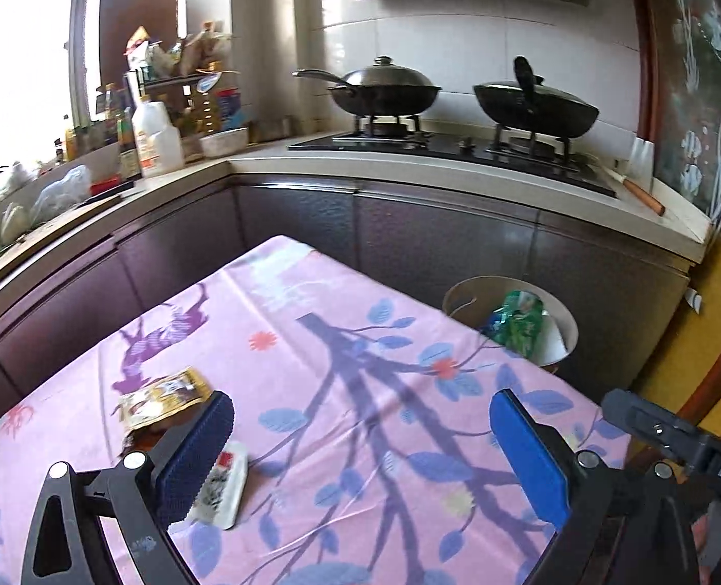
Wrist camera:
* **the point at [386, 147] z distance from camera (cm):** 66.0
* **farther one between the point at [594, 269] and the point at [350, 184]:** point at [350, 184]
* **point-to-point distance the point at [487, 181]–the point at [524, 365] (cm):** 34.0
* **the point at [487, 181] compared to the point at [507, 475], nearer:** point at [507, 475]
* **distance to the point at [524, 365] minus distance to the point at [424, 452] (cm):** 5.6
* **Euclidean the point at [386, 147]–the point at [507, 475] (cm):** 66.2
